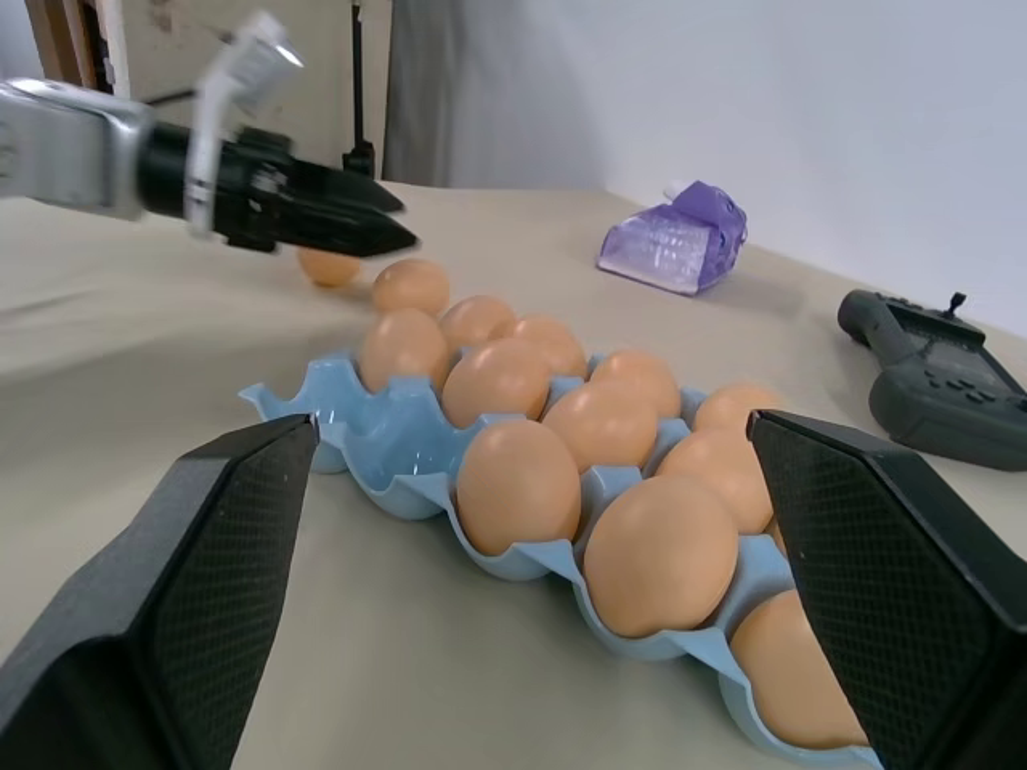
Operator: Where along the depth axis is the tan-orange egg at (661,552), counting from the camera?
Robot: That's 17.8cm.
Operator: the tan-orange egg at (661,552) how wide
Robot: 4.5cm
